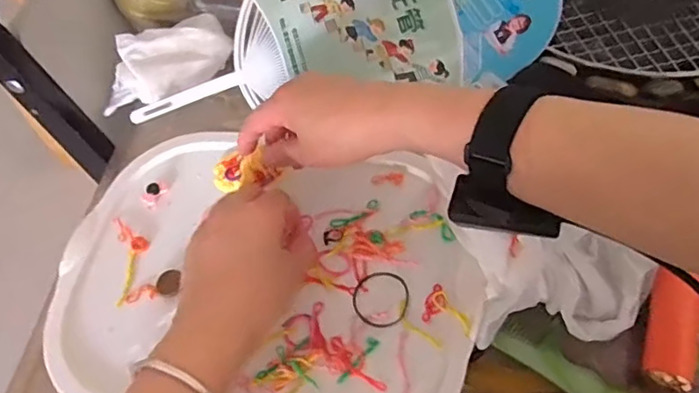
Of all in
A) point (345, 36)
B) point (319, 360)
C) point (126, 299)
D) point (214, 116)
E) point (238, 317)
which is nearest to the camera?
point (238, 317)

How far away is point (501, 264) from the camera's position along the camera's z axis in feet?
1.322

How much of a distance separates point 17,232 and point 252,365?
4.673 ft

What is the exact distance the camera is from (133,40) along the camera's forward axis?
0.546 meters

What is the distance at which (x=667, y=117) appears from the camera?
10.89 inches

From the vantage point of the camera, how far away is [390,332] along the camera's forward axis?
40.4 centimetres

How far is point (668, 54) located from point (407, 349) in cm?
31.3

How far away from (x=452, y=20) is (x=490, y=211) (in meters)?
0.209

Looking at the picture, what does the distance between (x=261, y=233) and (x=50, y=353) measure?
0.191 metres

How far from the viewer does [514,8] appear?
0.459 metres

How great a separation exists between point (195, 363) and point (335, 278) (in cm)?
14.1

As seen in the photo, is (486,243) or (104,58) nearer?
(486,243)

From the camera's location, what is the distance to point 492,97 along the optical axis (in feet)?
1.033

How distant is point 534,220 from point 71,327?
13.26 inches

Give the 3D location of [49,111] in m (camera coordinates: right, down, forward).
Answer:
(-0.278, -0.080, 0.531)

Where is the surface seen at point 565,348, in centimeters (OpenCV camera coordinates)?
(15.6, 10.9, 40.7)

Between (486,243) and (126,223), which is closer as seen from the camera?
(486,243)

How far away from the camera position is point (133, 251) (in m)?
0.462

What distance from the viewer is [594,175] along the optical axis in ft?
0.914

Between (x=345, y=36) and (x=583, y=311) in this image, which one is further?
(x=345, y=36)

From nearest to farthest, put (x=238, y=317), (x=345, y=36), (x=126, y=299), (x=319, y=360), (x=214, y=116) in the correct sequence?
1. (x=238, y=317)
2. (x=319, y=360)
3. (x=126, y=299)
4. (x=345, y=36)
5. (x=214, y=116)

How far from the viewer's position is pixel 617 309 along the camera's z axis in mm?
401

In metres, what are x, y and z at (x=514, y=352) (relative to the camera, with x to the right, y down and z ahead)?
(0.118, 0.110, 0.404)
